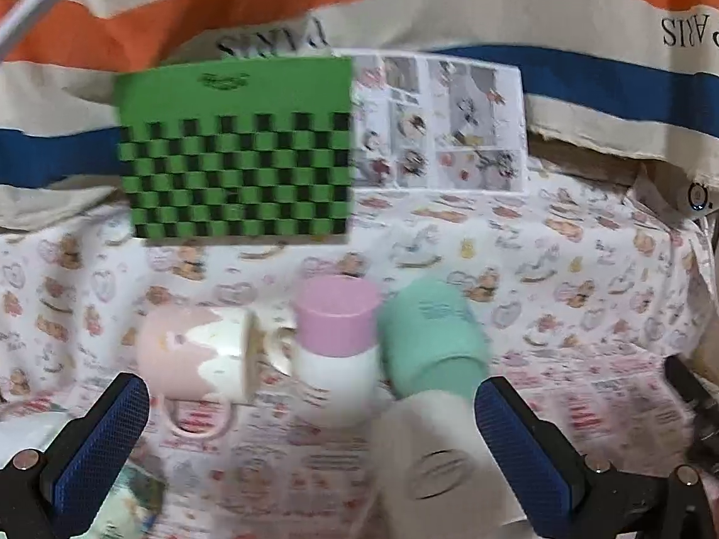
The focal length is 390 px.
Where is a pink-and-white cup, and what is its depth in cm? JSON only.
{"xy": [333, 357], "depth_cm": 27.5}
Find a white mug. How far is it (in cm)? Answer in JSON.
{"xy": [455, 516], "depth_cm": 14.8}
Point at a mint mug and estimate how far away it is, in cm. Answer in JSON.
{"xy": [434, 346], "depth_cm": 27.5}
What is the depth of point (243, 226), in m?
0.292
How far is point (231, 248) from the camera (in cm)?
31.4
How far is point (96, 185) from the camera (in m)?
0.350
